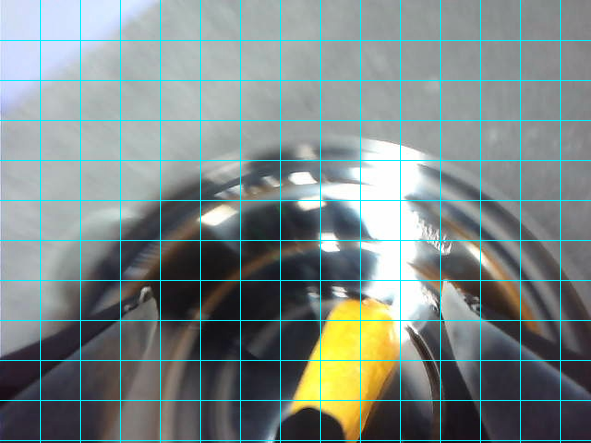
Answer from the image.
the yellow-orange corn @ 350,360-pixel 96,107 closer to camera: the yellow-orange corn @ 350,360
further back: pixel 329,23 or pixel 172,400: pixel 329,23
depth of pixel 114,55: 0.533 m
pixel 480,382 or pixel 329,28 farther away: pixel 329,28
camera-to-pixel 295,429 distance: 0.198 m
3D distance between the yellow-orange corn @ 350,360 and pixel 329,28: 0.389 m
